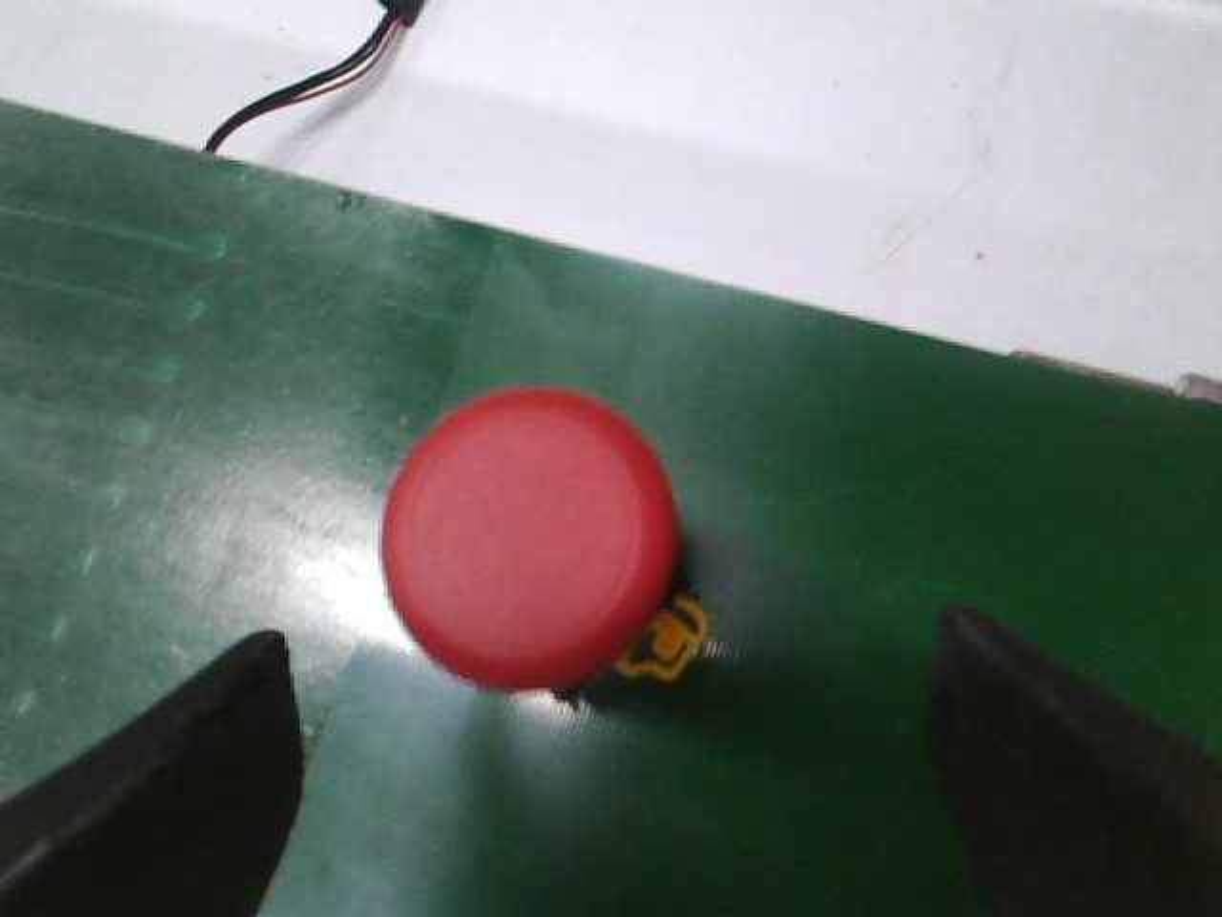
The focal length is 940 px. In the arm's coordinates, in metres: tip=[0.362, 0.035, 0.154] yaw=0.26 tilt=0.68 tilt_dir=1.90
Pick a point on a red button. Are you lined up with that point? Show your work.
Red button: pixel (529, 537)
Spot straight below the gripper: (647, 712)
Offset right in the picture ≈ -0.011 m
Offset up in the picture ≈ 0.017 m
Picture right, in the arm's axes = (cos(yaw), sin(yaw)) = (cos(0.26), sin(0.26)) = (0.966, 0.257)
Picture up, in the arm's axes = (-sin(yaw), cos(yaw)) = (-0.257, 0.966)
Move = offset right × picture right + offset up × picture up = -0.011 × (0.966, 0.257) + 0.017 × (-0.257, 0.966) = (-0.015, 0.014) m
New position = tip + move = (0.362, 0.035) + (-0.015, 0.014) = (0.347, 0.049) m
Distance to move = √((-0.015)² + 0.014²) = 0.021 m
Lined up (within 0.02 m)? 0.021 ≥ 0.02, so no
